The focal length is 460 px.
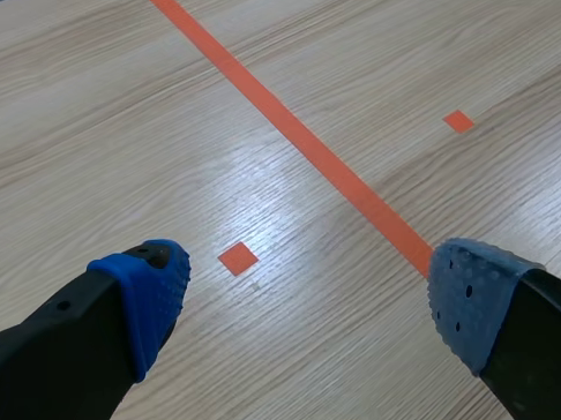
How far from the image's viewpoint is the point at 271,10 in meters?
0.434

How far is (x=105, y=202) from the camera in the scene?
0.323 meters

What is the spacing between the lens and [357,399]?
0.252 metres

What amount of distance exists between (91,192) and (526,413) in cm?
30.8

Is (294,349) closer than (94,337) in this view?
No

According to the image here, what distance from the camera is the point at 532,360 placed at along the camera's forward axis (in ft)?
0.292

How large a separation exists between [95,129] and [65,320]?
1.015 ft

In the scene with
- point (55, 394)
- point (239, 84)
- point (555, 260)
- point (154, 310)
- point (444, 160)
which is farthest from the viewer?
point (239, 84)

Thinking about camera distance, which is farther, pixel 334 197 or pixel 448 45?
pixel 448 45

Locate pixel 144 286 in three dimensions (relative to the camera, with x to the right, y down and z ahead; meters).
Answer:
(-0.031, 0.018, 0.103)

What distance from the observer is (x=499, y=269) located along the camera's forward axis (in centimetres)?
9.8

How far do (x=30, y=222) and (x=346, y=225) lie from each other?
221 millimetres

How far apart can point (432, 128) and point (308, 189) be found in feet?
0.371

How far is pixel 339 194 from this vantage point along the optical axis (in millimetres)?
327

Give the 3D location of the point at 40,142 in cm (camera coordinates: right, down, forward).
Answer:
(-18.7, -5.3, 35.3)

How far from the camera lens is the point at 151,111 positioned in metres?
0.369

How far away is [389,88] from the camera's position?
381 mm

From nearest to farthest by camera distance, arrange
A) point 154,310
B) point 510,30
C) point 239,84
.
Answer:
point 154,310, point 239,84, point 510,30

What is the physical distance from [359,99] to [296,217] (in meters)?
0.123

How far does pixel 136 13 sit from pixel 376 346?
36.9cm

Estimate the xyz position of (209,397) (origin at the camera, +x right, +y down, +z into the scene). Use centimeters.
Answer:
(-4.1, 10.8, 25.3)

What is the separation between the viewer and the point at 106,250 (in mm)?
303

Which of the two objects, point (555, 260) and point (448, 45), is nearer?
point (555, 260)
